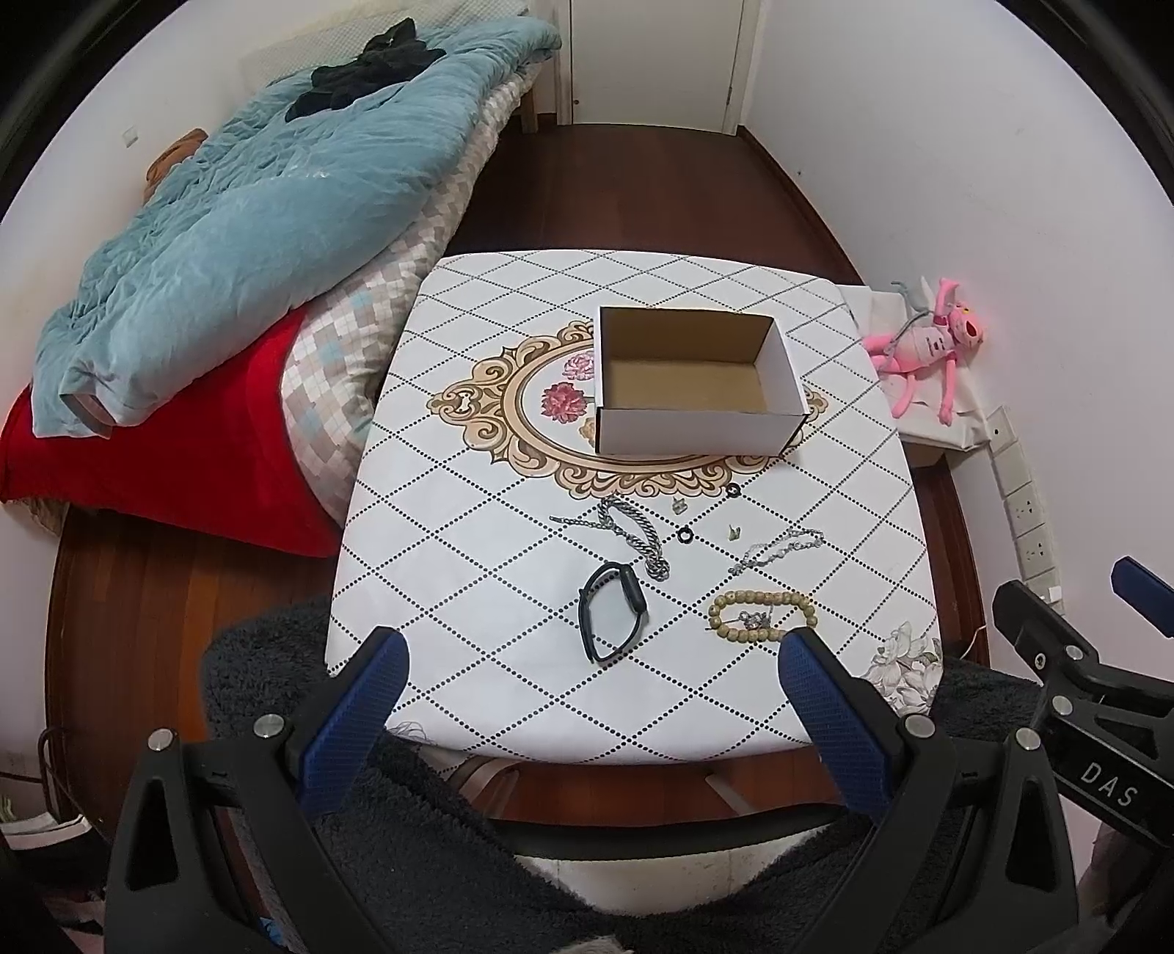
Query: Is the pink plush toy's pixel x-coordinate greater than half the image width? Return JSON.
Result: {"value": "yes"}
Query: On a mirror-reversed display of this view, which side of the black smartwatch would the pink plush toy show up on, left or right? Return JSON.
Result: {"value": "left"}
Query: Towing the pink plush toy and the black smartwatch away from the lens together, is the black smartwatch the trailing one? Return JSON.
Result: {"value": "yes"}
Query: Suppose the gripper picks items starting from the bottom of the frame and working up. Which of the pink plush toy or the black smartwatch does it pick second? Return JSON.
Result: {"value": "the pink plush toy"}
